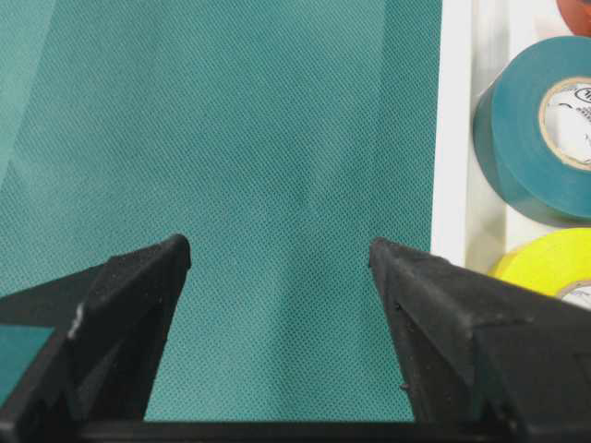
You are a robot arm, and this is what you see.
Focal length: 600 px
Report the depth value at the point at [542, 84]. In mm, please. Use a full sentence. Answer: The distance between the lens and the point at [542, 84] is 223 mm.
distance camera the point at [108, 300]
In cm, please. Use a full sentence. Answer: In camera coordinates, the point at [108, 300] has a depth of 10.3 cm.
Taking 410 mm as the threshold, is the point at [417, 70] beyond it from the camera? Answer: no
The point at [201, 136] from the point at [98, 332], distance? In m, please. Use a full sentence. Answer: The point at [98, 332] lies at a distance from the point at [201, 136] of about 0.138 m.
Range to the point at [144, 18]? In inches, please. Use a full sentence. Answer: The distance between the lens and the point at [144, 18] is 9.3 in.
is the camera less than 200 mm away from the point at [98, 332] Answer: yes
